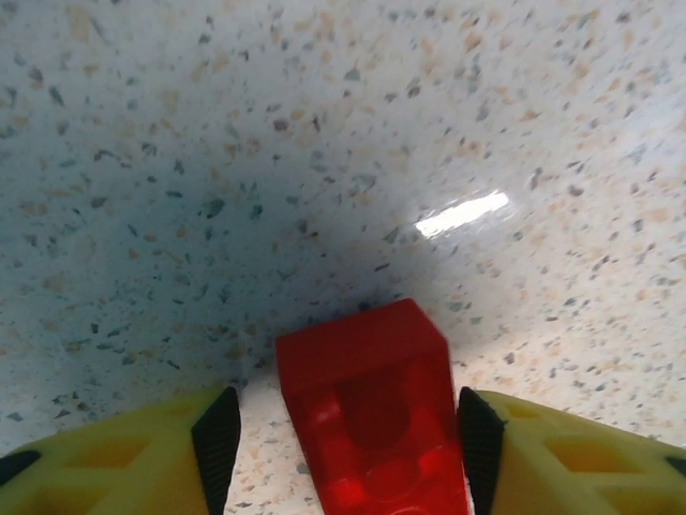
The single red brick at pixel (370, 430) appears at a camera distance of 81 mm.
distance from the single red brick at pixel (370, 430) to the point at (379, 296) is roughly 29 mm
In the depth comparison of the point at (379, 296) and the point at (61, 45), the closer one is the point at (61, 45).
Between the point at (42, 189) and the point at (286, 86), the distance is 48 mm.
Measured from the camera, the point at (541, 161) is 93 mm away.
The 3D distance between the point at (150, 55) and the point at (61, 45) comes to 14 mm.
